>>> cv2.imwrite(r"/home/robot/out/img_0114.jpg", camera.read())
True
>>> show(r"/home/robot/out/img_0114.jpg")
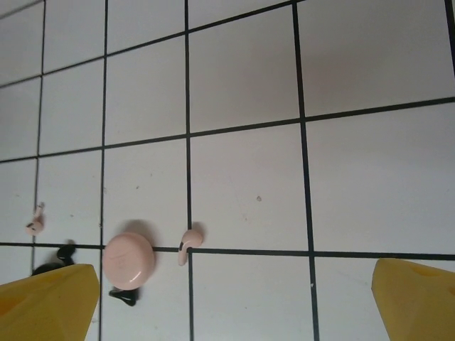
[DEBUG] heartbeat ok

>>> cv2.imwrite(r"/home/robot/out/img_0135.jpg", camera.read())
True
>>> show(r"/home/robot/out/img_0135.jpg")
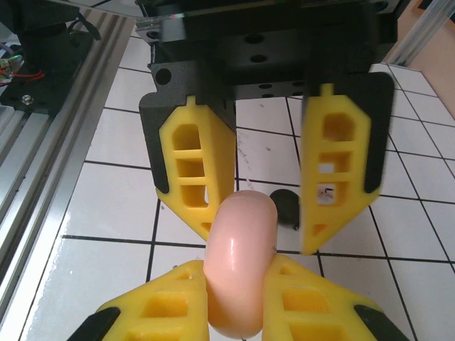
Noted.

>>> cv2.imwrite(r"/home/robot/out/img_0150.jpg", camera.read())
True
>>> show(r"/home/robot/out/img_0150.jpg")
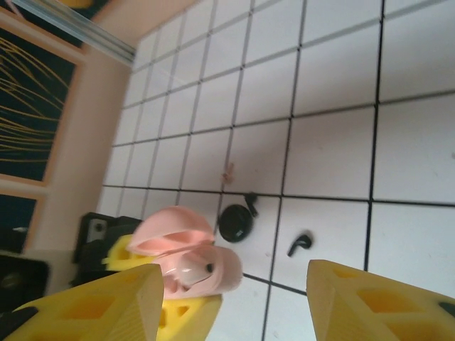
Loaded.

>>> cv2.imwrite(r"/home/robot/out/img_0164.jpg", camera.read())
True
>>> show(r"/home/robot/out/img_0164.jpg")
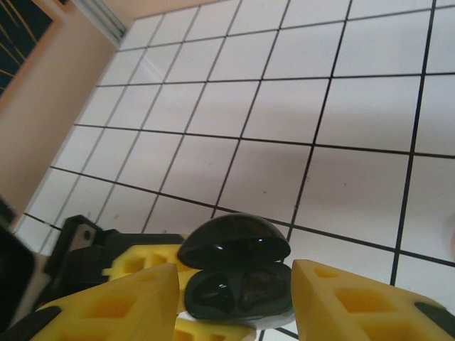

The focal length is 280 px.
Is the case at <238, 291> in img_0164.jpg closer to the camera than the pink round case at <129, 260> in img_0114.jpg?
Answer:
Yes.
